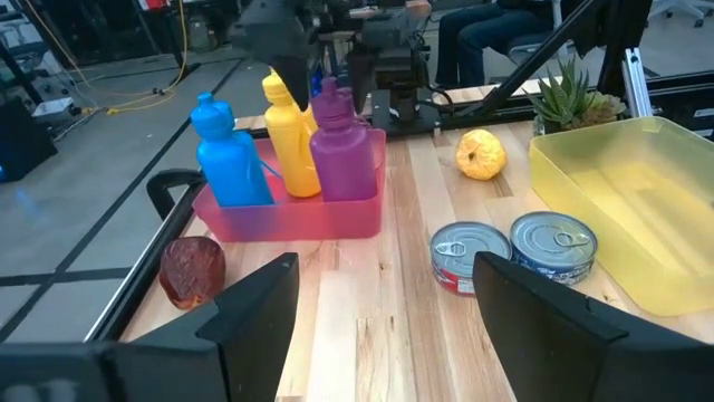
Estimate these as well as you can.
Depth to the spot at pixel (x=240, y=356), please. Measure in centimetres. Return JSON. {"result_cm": 6.4}
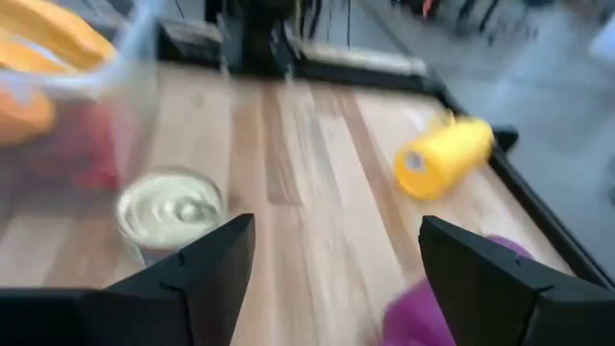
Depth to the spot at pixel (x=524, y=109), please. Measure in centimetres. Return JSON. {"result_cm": 286.9}
